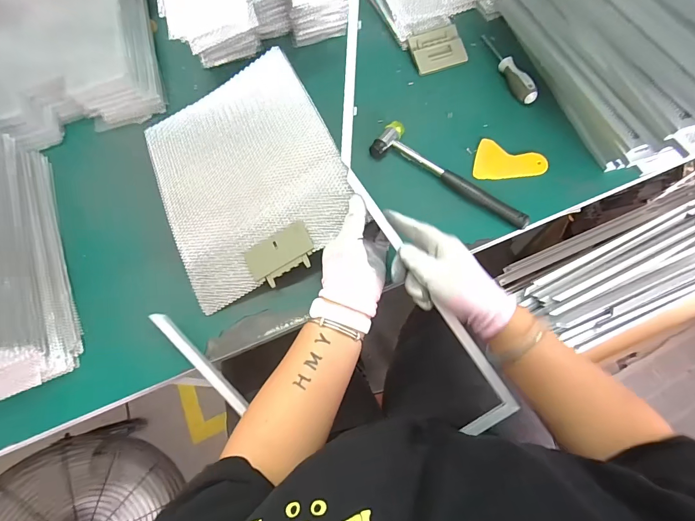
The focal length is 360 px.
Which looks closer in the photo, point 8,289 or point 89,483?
point 8,289

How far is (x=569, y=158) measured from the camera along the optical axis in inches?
21.14

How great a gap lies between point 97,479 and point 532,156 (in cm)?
110.0

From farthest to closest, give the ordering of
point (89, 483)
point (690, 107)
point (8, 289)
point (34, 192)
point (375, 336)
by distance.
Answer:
point (375, 336) → point (89, 483) → point (34, 192) → point (8, 289) → point (690, 107)

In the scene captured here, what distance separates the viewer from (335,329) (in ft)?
1.273

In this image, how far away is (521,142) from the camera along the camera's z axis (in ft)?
1.824

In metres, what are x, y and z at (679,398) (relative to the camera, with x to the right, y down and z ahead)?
(0.742, 0.308, 0.796)

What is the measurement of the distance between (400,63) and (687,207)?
0.591 m

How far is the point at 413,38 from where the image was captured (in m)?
0.608

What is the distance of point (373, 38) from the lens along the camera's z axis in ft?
2.016

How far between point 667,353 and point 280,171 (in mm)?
916

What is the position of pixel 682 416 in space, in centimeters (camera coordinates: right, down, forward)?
(74.7, 35.0, 79.5)

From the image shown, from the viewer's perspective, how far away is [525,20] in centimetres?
53.9

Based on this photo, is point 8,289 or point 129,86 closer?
point 8,289

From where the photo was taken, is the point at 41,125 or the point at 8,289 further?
the point at 41,125

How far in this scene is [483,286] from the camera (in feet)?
1.291

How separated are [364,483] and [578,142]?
54.6 centimetres

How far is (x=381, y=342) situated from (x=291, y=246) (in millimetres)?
761

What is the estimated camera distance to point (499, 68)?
22.97 inches

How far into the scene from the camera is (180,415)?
1.161 metres

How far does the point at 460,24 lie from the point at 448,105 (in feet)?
0.588

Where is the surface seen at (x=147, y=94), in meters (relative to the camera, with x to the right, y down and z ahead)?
(-0.306, -0.255, 0.568)

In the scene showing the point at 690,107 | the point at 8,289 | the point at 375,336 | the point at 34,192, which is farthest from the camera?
the point at 375,336
